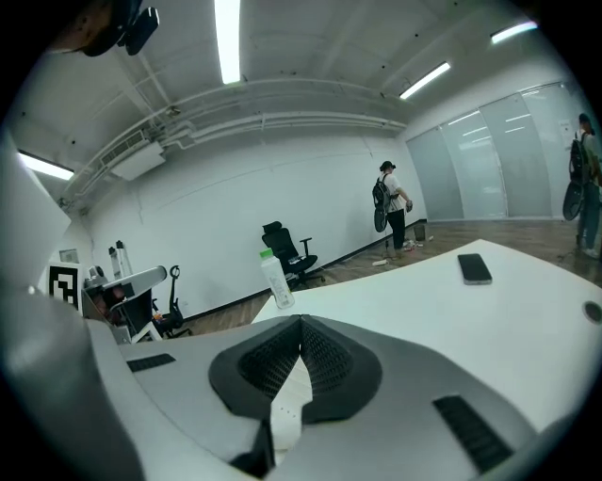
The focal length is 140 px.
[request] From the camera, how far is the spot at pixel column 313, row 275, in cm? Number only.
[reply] 261
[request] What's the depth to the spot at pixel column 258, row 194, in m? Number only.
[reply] 2.33
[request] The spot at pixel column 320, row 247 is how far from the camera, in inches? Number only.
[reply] 107
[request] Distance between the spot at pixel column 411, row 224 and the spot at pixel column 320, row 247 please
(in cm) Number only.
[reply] 282
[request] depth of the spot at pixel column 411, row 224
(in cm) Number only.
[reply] 336
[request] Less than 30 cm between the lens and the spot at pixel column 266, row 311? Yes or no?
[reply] no
